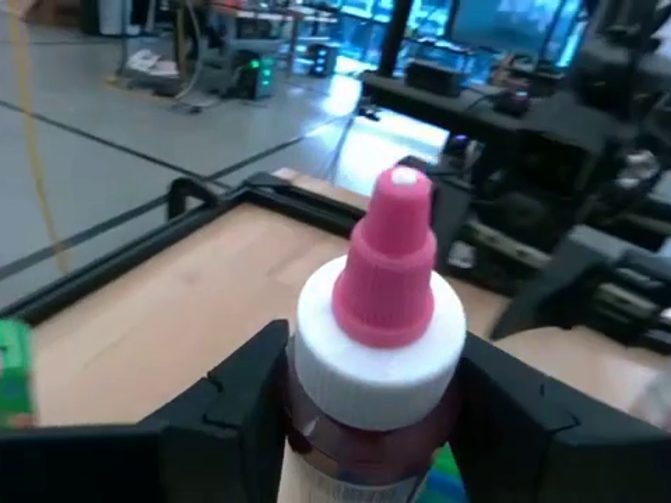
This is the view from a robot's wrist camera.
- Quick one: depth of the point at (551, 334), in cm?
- I'd estimate 53.4 cm.
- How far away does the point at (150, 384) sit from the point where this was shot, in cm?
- Maybe 34.2 cm.
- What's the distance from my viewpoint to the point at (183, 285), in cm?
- The depth is 45.5 cm.
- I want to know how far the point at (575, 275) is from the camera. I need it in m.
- Close to 0.252 m.
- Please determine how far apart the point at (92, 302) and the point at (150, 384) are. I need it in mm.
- About 115 mm apart.
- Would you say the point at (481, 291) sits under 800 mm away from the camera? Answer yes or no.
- yes
